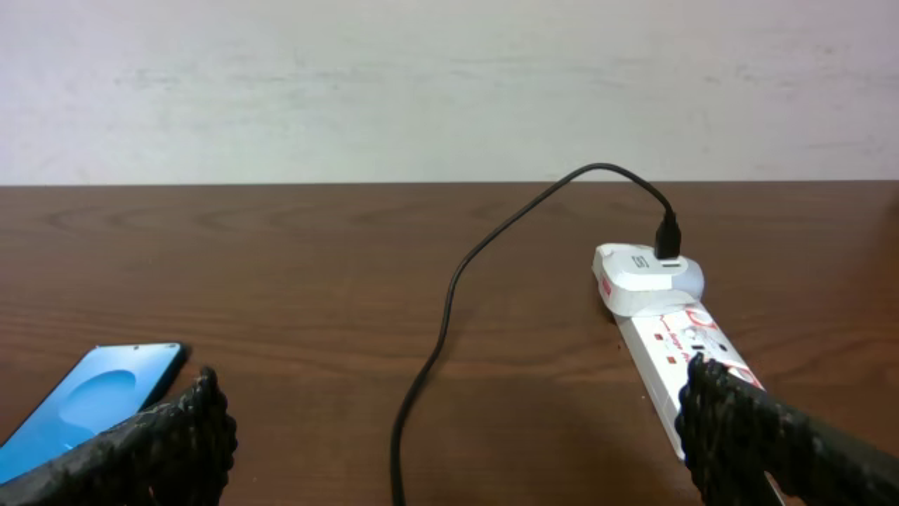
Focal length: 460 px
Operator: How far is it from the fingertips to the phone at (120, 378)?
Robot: 32.3 centimetres in a straight line.
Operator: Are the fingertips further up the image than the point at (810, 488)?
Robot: Yes.
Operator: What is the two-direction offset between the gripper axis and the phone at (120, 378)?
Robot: Go 22.9 centimetres left and 14.2 centimetres down.
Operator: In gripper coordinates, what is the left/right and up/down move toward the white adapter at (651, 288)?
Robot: Move 14.3 centimetres right and 8.6 centimetres down.
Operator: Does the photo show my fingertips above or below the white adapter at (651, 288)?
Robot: In the photo, the fingertips are below the white adapter at (651, 288).
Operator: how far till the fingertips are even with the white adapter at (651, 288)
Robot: 20.9 centimetres in the pointing direction.
